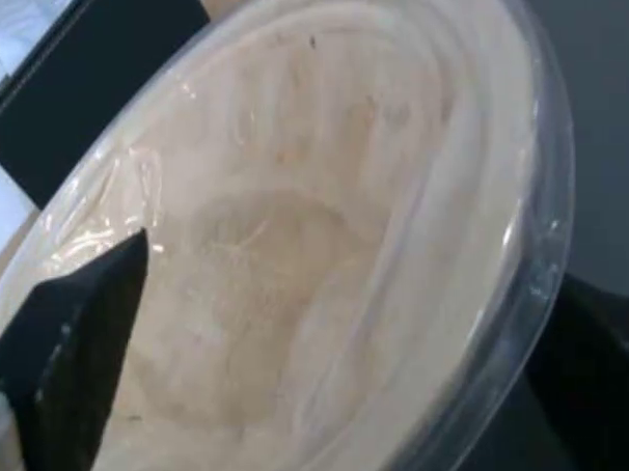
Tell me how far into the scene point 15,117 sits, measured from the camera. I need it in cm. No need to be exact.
38 centimeters
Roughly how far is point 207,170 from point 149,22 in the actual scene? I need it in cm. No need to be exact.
27 centimeters
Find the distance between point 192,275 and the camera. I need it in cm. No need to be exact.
20 centimeters
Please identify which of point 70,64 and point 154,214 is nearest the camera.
point 154,214
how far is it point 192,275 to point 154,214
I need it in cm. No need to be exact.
3 centimeters
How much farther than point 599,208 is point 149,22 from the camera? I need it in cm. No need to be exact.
27 centimeters
